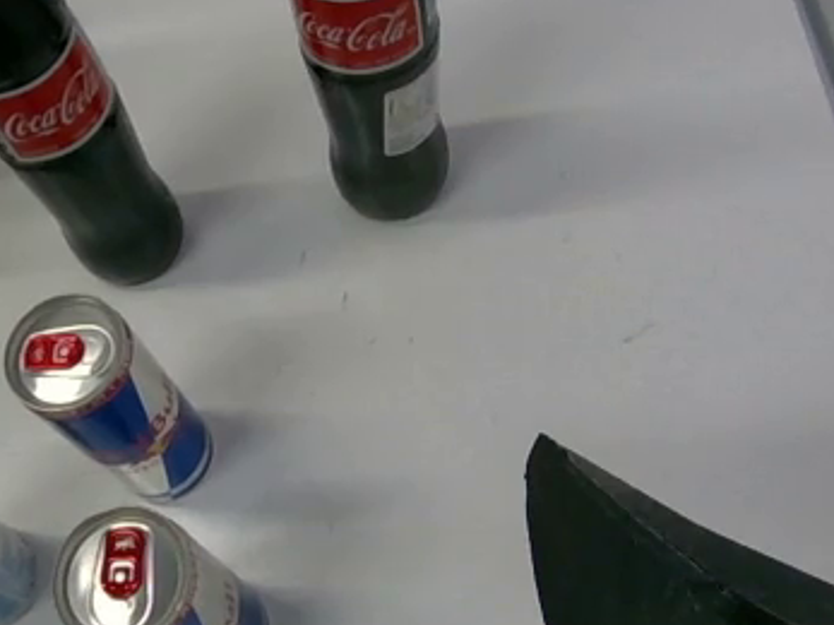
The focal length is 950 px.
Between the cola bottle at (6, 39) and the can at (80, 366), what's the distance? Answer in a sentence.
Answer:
distance from the cola bottle at (6, 39) to the can at (80, 366) is roughly 0.132 m
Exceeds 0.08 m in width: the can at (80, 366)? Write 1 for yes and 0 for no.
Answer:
0
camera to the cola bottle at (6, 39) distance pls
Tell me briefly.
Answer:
The cola bottle at (6, 39) sits 0.371 m from the camera.
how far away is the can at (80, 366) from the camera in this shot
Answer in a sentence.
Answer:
The can at (80, 366) has a depth from the camera of 0.368 m.
